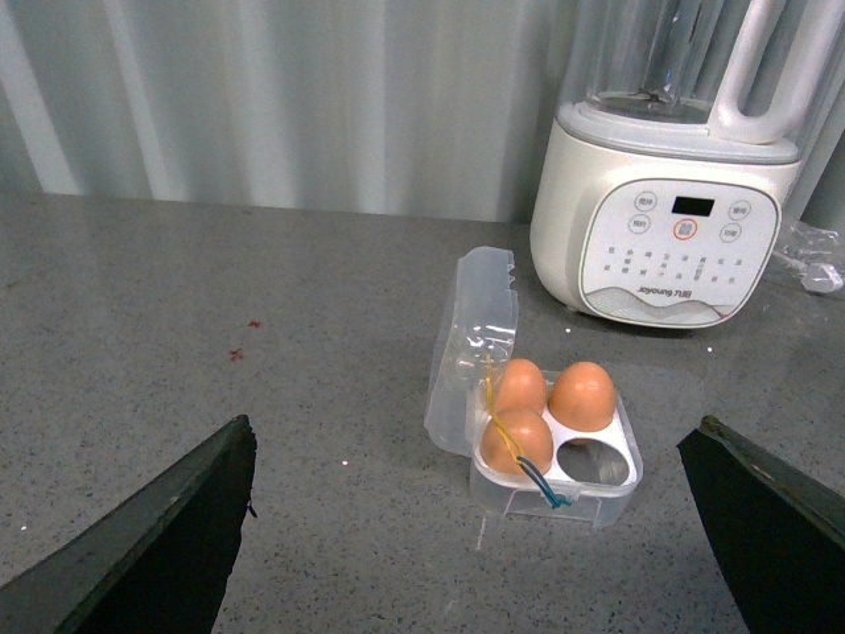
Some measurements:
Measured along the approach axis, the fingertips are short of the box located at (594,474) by 15.0 cm.
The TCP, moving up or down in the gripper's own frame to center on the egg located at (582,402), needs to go 13.2 cm down.
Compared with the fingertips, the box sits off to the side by 9.5 cm to the right.
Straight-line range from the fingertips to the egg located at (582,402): 23.9 cm.
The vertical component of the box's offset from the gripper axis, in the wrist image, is 16.6 cm down.
